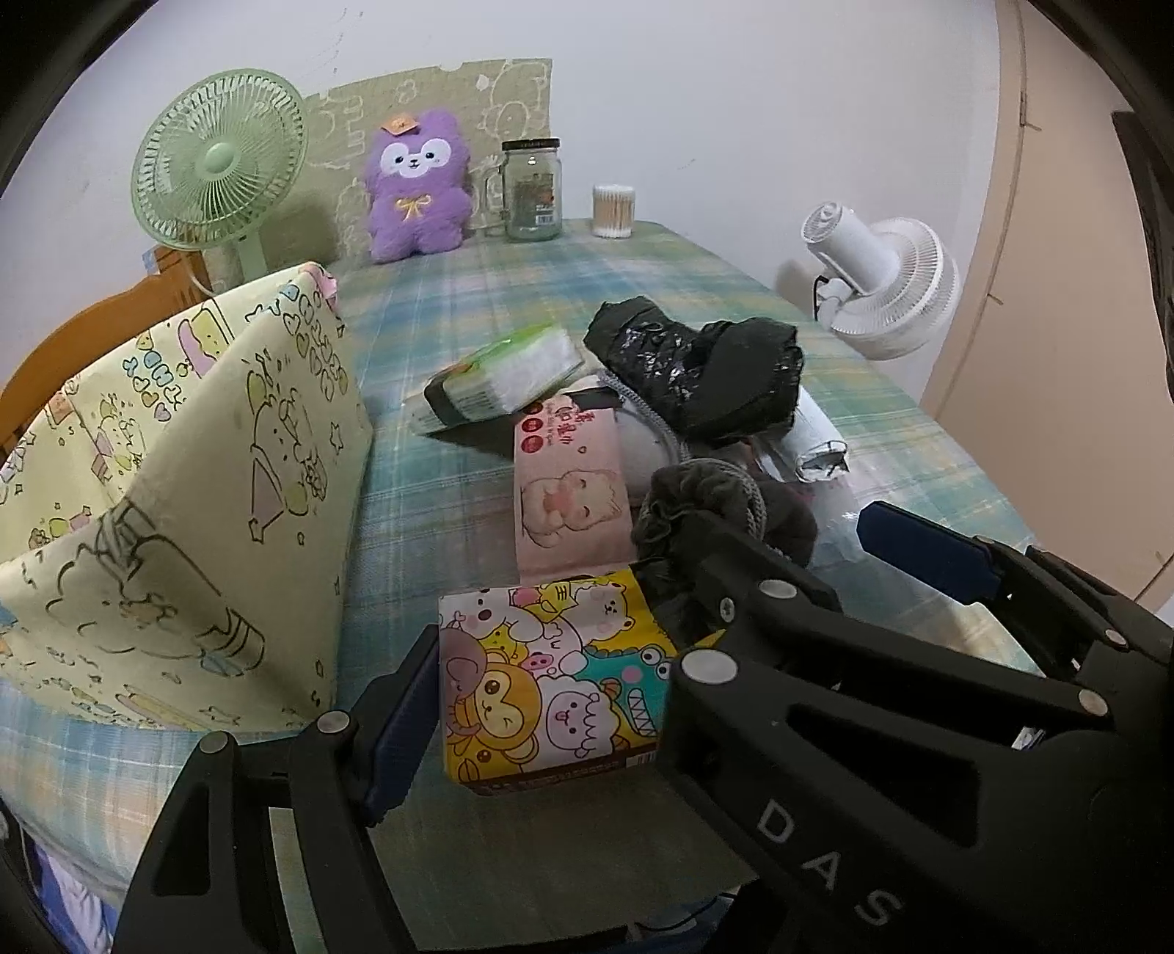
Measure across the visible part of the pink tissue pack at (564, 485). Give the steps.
Actual span ≈ 4.0 cm
Endpoints: (514, 491), (624, 479)
Span in pixels = √((624 − 514)² + (491 − 479)²) = 111 px
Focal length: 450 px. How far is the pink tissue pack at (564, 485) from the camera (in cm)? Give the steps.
Distance from the camera = focal length × actual span / span in pixels = 450 × 4.0 / 111 = 16.2 cm
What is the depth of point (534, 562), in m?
0.15
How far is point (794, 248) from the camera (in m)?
0.69
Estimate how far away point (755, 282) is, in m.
0.41
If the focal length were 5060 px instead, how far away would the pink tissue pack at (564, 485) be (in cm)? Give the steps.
Distance from the camera = focal length × actual span / span in pixels = 5060 × 4.0 / 111 = 182.3 cm
